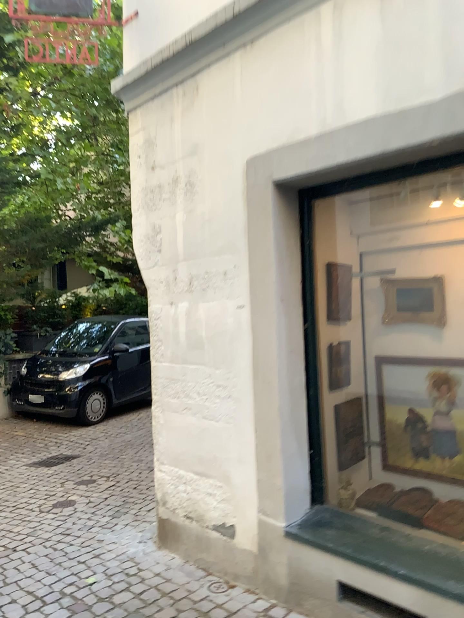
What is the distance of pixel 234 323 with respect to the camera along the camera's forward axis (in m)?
2.65

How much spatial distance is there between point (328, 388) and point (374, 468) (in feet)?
2.11

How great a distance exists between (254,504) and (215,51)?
2346 millimetres

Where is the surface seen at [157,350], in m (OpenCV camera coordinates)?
(-0.45, 0.29, 3.13)

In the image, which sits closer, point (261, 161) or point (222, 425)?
point (261, 161)

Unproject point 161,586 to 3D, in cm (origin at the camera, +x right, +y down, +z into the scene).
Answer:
(-36, 148, 268)

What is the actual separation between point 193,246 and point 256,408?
0.97m

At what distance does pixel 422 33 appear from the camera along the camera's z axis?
189cm

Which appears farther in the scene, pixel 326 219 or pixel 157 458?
pixel 157 458

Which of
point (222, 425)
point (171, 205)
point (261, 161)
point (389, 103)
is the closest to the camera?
point (389, 103)

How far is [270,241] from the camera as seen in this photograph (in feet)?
8.01

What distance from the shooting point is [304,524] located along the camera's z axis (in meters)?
2.41

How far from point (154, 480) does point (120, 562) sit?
489mm

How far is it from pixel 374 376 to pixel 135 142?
2.06 metres

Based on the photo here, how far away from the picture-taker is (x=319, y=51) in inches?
88.2

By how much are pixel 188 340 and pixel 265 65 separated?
1.49m

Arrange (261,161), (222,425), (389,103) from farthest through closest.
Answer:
(222,425) → (261,161) → (389,103)

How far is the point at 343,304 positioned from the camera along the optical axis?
296cm

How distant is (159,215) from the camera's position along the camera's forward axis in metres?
3.14

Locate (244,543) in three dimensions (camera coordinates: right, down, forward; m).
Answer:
(0.07, 1.21, 2.60)

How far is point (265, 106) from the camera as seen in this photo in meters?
2.48

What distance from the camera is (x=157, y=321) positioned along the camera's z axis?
310cm

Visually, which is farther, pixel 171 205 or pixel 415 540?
pixel 171 205
